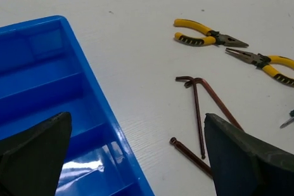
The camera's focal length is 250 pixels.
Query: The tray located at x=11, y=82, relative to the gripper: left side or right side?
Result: I'm going with left.
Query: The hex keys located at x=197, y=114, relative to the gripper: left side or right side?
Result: I'm going with right.
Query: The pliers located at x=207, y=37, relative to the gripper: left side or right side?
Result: I'm going with right.
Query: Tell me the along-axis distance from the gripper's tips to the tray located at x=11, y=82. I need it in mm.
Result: 169 millimetres from the fingertips.
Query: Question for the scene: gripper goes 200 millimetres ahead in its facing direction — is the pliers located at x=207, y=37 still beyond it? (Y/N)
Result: Y
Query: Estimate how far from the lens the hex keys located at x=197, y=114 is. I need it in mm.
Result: About 420 millimetres from the camera.
